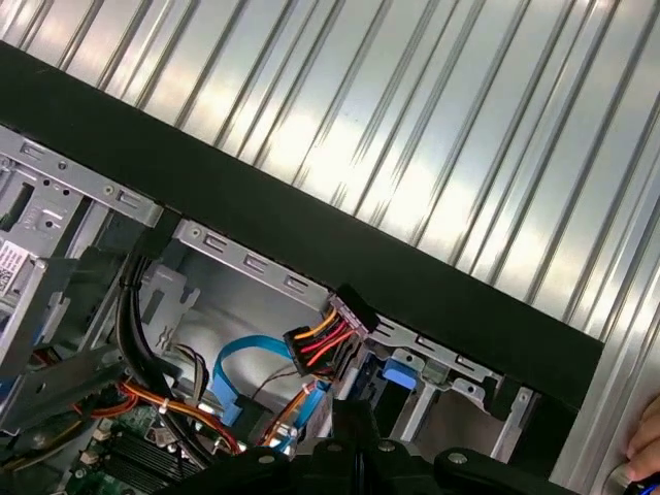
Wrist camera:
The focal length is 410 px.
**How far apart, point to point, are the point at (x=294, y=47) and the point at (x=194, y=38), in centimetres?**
Around 9.4cm.

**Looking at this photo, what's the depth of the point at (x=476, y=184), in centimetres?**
Roughly 38.5cm from the viewpoint.

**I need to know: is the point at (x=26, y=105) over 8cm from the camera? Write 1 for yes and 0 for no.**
1

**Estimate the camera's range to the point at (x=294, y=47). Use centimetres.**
It's roughly 38.4cm from the lens.

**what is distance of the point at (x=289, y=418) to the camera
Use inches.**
Maybe 11.6in.

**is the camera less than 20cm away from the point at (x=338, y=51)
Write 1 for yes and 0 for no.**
0

